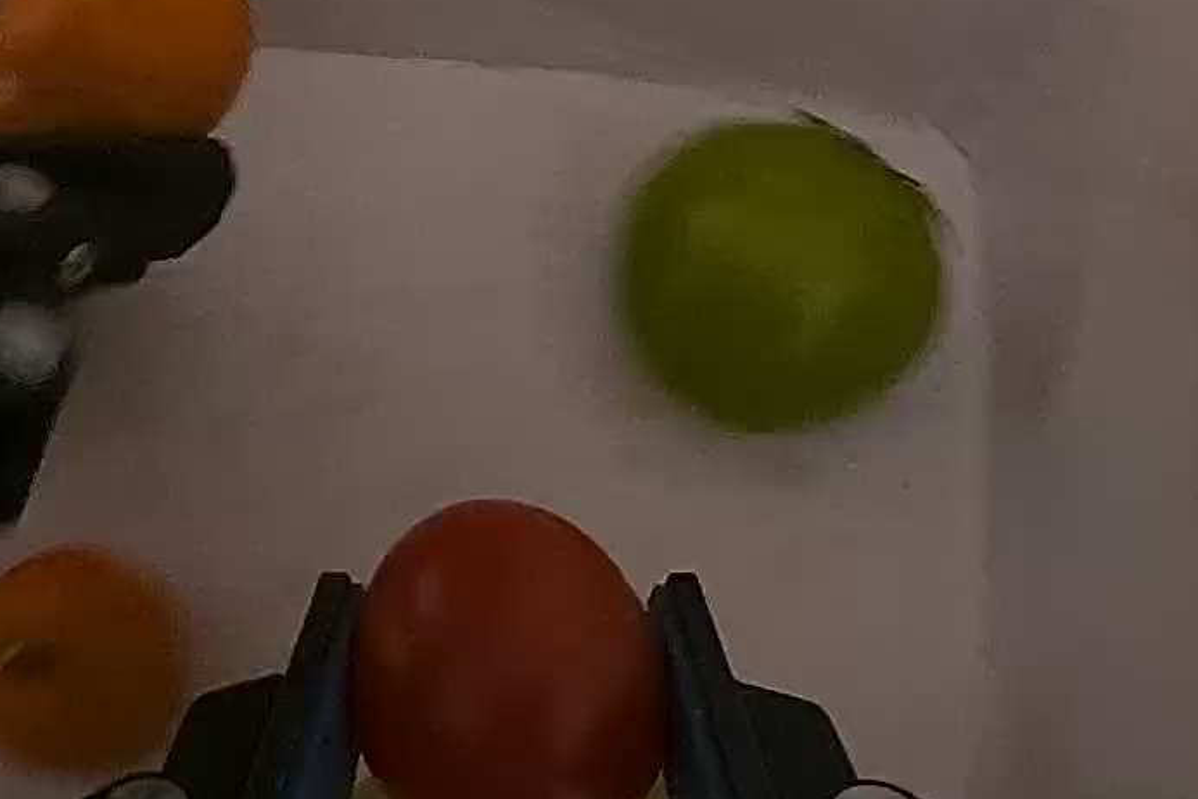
<question>To be at the green fruit at (780, 265), must the red fruit at (512, 709) go farther from the camera or closer to it?</question>
<answer>Farther.</answer>
<question>Is it left or right that the green fruit at (780, 265) needs to move in order to be horizontally centred in the image?</question>
<answer>Left.</answer>
<question>For the green fruit at (780, 265), the stationary target, which direction must the red fruit at (512, 709) be moved horizontally in the image?</question>
<answer>Right.</answer>
<question>Assuming the green fruit at (780, 265) stays put, should the red fruit at (512, 709) be carried down or up in the picture to reach it?</question>
<answer>Up.</answer>
